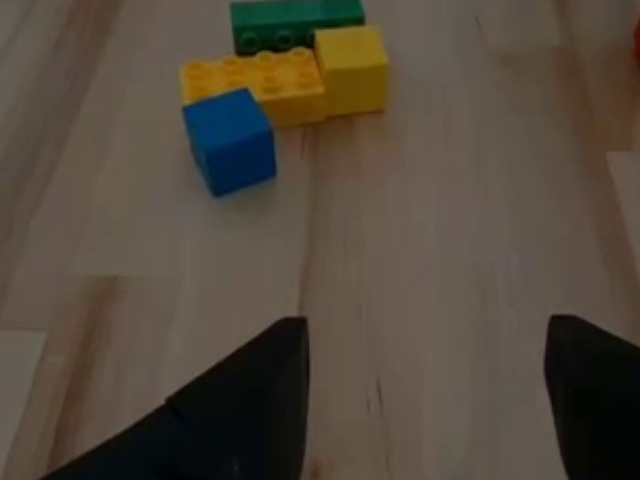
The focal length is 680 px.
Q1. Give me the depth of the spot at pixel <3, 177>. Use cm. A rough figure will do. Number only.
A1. 31

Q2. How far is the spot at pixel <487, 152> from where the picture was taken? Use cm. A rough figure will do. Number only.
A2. 31

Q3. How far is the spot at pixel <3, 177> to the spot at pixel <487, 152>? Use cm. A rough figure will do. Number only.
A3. 22

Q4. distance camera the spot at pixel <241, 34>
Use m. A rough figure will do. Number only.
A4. 0.33

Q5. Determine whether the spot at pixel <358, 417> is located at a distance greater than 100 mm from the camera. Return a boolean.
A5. true

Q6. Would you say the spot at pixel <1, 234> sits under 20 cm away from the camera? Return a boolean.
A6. false

